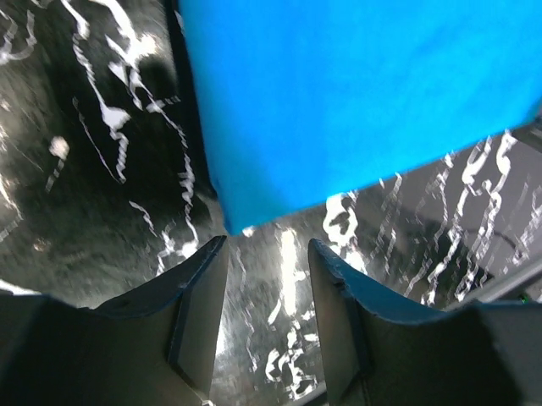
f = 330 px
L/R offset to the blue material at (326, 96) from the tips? The side offset from the fingertips to the blue material at (326, 96) works out to 1.0 inches right.
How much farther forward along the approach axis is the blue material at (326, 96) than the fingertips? The gripper's remaining advance to be level with the blue material at (326, 96) is 1.7 inches.
